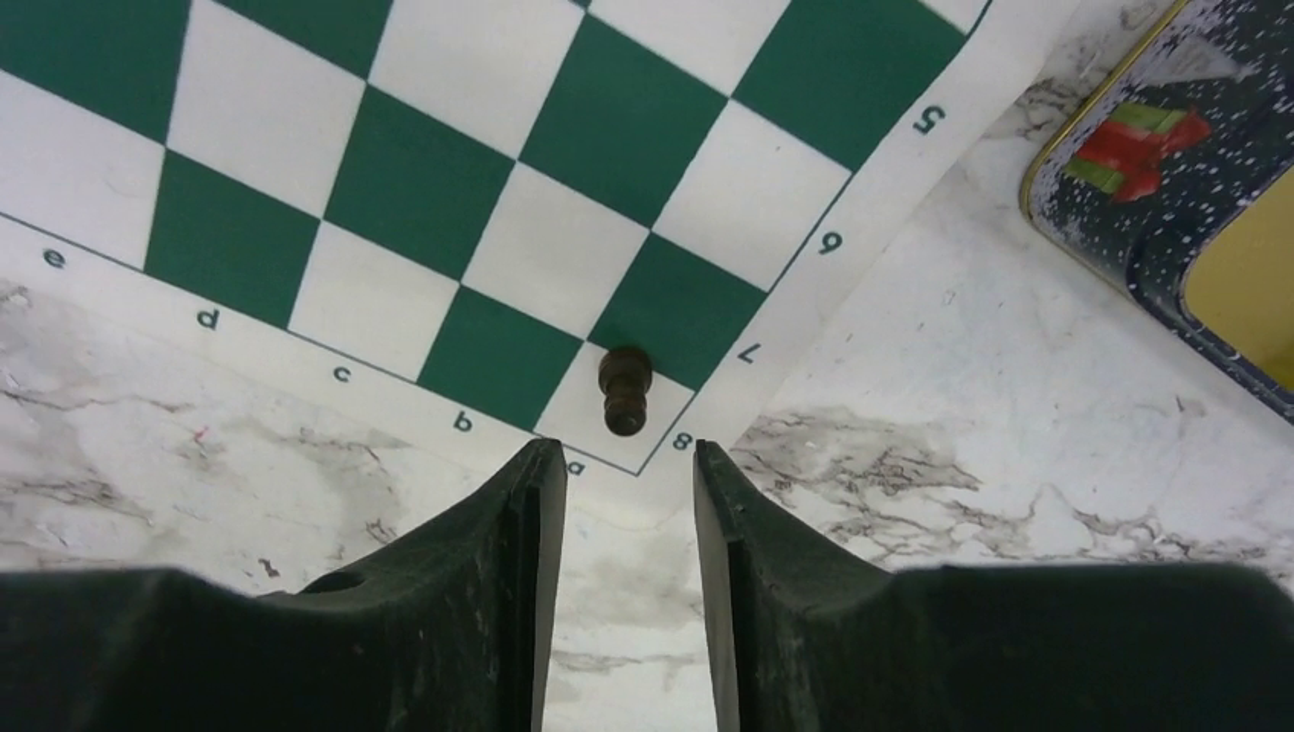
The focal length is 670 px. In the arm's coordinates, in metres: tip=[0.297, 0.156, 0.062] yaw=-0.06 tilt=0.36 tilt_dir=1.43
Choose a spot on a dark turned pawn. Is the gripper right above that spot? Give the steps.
Dark turned pawn: at (626, 365)
Where the gripper would land: (627, 385)
Gap right in the image: about 0.000 m
Gap up in the image: about 0.000 m
Image right, in the arm's axes = (cos(yaw), sin(yaw)) = (cos(-0.06), sin(-0.06)) = (0.998, -0.060)
Image up, in the arm's axes = (-sin(yaw), cos(yaw)) = (0.060, 0.998)
Move = gap right * image right + gap up * image up = 0.000 * (0.998, -0.060) + 0.000 * (0.060, 0.998) = (0.000, 0.000) m
Target = tip + move = (0.297, 0.156) + (0.000, 0.000) = (0.297, 0.156) m
Distance to move = sqrt(0.000^2 + 0.000^2) = 0.000 m
Lined up (within 0.02 m)? 0.000 < 0.02, so yes
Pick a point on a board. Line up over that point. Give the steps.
Board: at (406, 199)
Where the gripper would land: (627, 385)
Gap right in the image: about -0.053 m
Gap up in the image: about 0.047 m
Image right, in the arm's axes = (cos(yaw), sin(yaw)) = (cos(-0.06), sin(-0.06)) = (0.998, -0.060)
Image up, in the arm's axes = (-sin(yaw), cos(yaw)) = (0.060, 0.998)
Move = gap right * image right + gap up * image up = -0.053 * (0.998, -0.060) + 0.047 * (0.060, 0.998) = (-0.050, 0.050) m
Target = tip + move = (0.297, 0.156) + (-0.050, 0.050) = (0.247, 0.206) m
Distance to move = sqrt((-0.050)^2 + 0.050^2) = 0.071 m
Lined up already (within 0.02 m)? 0.071 >= 0.02, so no
